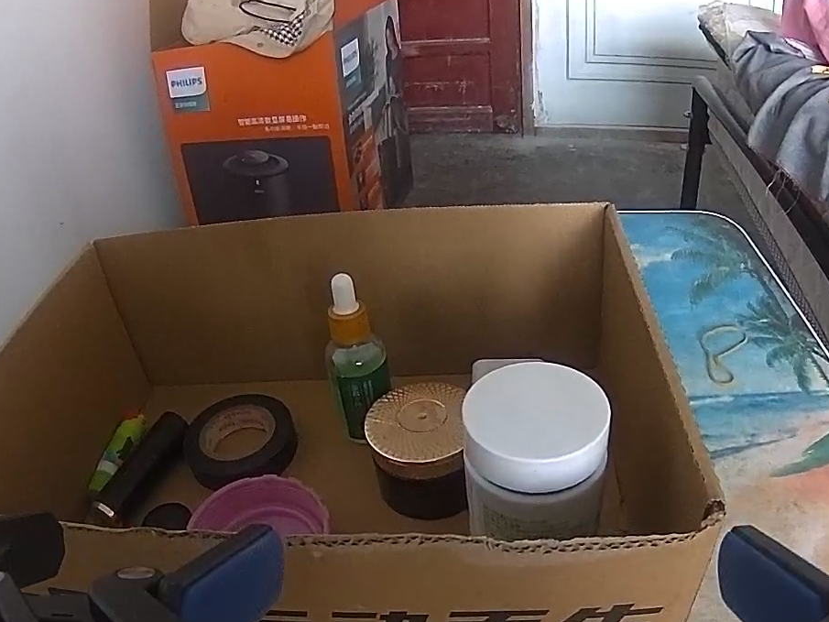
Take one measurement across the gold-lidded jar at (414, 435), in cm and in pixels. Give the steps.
True size ~ 6.6 cm
Edges: (414, 383), (416, 518)
Size in the image = sqrt((416 - 414)**2 + (518 - 383)**2) = 135 px
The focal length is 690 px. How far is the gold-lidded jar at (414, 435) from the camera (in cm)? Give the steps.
Depth = focal length * true size / size in the image = 690 * 6.6 / 135 = 33.7 cm
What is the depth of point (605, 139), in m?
2.01
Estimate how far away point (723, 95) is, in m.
1.21
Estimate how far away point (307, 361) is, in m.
0.41
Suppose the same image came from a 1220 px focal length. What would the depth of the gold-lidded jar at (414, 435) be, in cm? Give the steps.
Depth = focal length * true size / size in the image = 1220 * 6.6 / 135 = 59.6 cm
